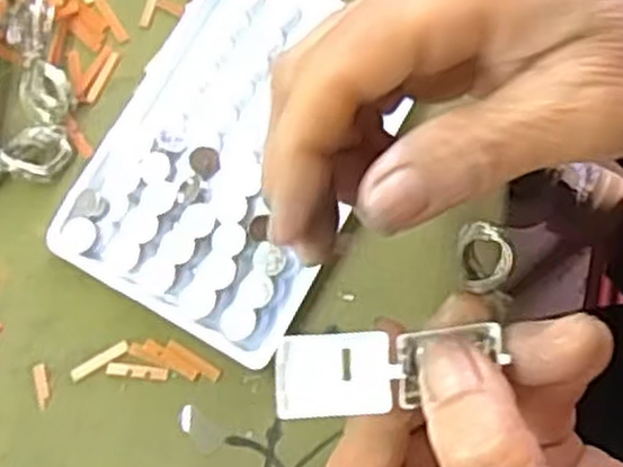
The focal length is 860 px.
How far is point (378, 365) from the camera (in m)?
0.21
